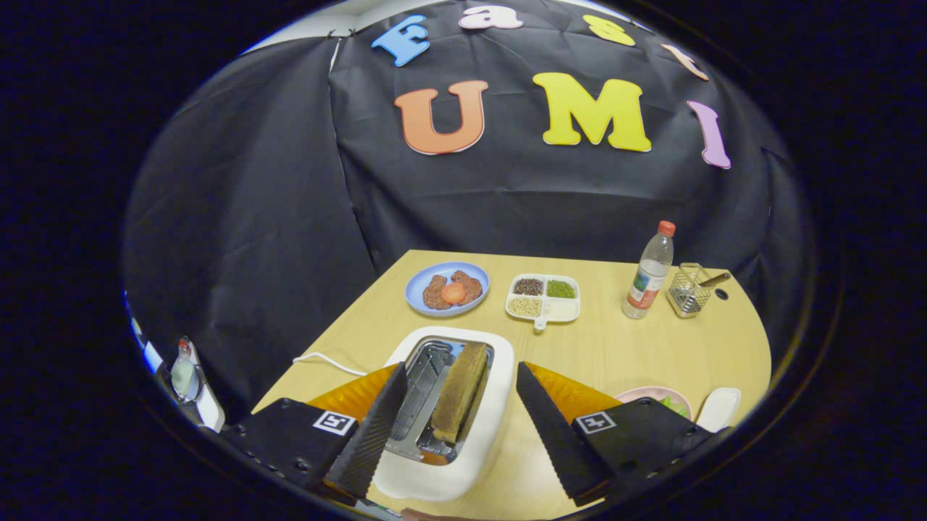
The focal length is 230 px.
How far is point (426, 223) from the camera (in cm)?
81.7
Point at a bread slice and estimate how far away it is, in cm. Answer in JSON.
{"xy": [458, 402], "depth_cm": 11.7}
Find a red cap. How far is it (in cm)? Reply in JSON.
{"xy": [664, 229], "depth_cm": 29.5}
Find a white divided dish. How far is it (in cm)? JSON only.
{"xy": [558, 308], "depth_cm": 43.3}
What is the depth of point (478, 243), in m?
0.812
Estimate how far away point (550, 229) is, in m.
0.724
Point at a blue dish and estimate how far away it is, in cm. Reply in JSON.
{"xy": [445, 268], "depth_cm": 60.7}
